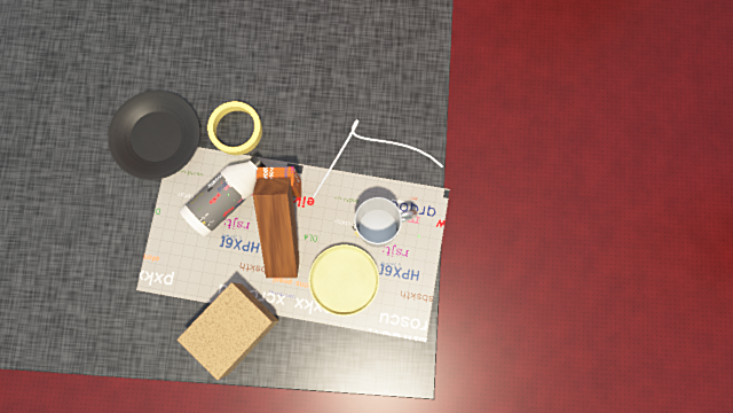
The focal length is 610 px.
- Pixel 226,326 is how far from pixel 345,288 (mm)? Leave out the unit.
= 212
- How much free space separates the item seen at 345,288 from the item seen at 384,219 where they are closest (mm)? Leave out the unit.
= 13
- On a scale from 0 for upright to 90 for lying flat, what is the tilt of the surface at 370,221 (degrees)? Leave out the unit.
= 89
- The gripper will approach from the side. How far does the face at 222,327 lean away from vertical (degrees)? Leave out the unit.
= 90
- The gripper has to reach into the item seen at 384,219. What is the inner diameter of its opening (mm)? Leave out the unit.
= 73
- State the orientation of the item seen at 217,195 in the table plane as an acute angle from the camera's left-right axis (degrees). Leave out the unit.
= 44
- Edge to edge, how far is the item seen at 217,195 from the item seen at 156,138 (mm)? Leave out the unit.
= 62
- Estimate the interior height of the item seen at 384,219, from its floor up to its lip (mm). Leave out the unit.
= 98
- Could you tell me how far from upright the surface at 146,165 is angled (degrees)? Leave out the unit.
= 70
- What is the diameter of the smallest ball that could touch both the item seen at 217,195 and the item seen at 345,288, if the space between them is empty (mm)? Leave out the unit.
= 161
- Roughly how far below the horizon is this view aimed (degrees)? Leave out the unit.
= 81
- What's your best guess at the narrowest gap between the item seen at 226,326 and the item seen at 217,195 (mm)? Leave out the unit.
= 99
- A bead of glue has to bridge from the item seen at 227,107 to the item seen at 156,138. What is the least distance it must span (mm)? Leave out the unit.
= 17
